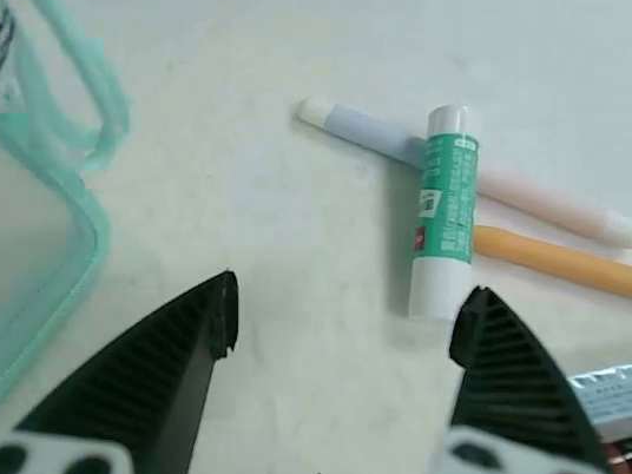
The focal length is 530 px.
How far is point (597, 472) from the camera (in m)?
0.072
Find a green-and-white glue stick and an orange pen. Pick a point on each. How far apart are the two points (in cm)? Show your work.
Green-and-white glue stick: pixel (441, 208), depth ≈ 19.4 cm
Orange pen: pixel (551, 261), depth ≈ 20.6 cm
Difference across the image ≈ 5.0 cm
Depth difference = 20.6 - 19.4 = 1.2 cm
Distance = √(difference across the image² + depth difference²) = √(5.0² + 1.2²) = 5.1 cm
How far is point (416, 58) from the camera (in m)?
0.266
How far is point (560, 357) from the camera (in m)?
0.197
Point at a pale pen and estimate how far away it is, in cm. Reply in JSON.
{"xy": [386, 137], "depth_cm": 23.2}
